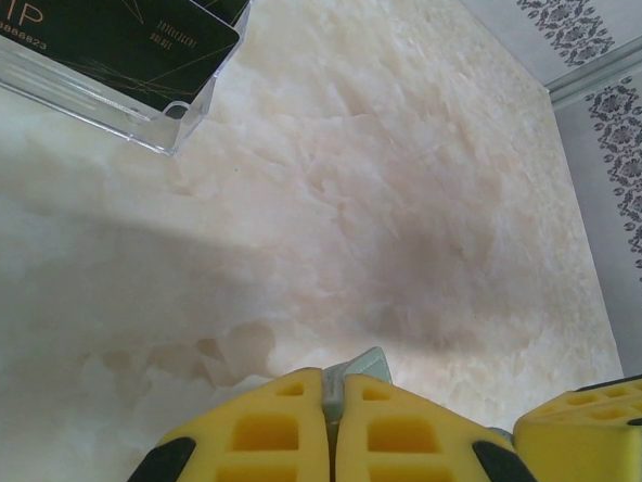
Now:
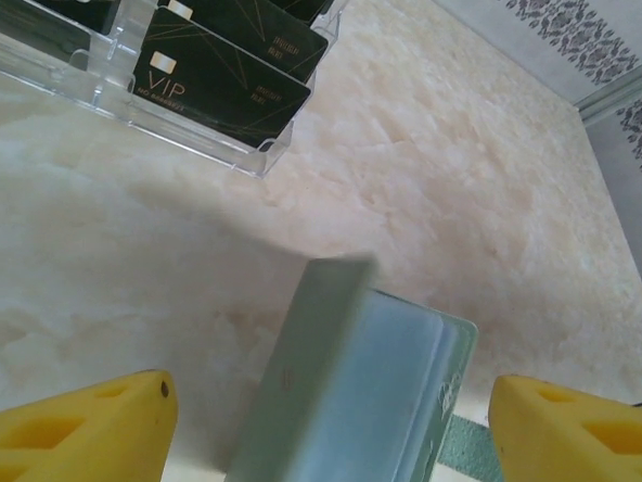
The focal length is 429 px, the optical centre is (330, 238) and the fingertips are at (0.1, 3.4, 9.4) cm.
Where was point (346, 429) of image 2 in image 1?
out of view
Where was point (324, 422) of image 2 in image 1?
out of view
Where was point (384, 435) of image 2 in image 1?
out of view
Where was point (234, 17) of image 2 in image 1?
out of view
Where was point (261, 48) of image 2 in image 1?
out of view
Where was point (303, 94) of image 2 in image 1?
[228, 41]
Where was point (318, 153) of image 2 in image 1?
[254, 124]
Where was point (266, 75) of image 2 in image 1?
[171, 6]
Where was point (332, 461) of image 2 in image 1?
out of view
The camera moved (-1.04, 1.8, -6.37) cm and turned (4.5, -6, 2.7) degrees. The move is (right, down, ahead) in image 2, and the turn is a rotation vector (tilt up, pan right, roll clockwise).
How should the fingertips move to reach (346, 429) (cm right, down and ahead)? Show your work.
In image 1: out of view, so can't triangulate
Depth by eye ≈ 15.8 cm
Right of the camera = (x - centre x) * depth / focal length = (346 - 330) * 15.8 / 429 = 0.6 cm
Down from the camera = (y - centre y) * depth / focal length = (429 - 238) * 15.8 / 429 = 7.0 cm
Offset = (right, down, depth) - fingertips = (0.6, 7.0, 15.8) - (0.1, 3.4, 9.4) = (0.5, 3.6, 6.4) cm
Would the fingertips close on that exact spot? no
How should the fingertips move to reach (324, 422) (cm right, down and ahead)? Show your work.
In image 1: out of view, so can't triangulate
Depth by eye ≈ 15.5 cm
Right of the camera = (x - centre x) * depth / focal length = (324 - 330) * 15.5 / 429 = -0.2 cm
Down from the camera = (y - centre y) * depth / focal length = (422 - 238) * 15.5 / 429 = 6.6 cm
Offset = (right, down, depth) - fingertips = (-0.2, 6.6, 15.5) - (0.1, 3.4, 9.4) = (-0.3, 3.2, 6.1) cm
Would the fingertips close on that exact spot? no
